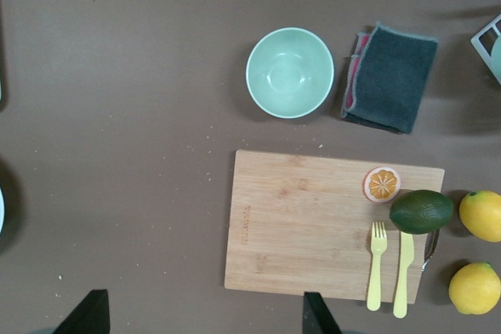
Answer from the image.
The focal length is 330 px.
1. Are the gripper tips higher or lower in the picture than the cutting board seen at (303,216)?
The gripper tips are lower in the picture.
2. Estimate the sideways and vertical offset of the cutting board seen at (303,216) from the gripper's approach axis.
To line the gripper up with the cutting board seen at (303,216) in its own frame, it should move 0.130 meters to the right and 0.041 meters down.
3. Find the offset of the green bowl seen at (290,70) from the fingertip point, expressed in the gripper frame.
Move the gripper 0.102 meters to the right, 0.183 meters up and 0.344 meters forward.
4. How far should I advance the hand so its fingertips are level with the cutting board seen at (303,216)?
0.362 meters.
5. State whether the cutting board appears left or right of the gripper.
From what I can see, right.
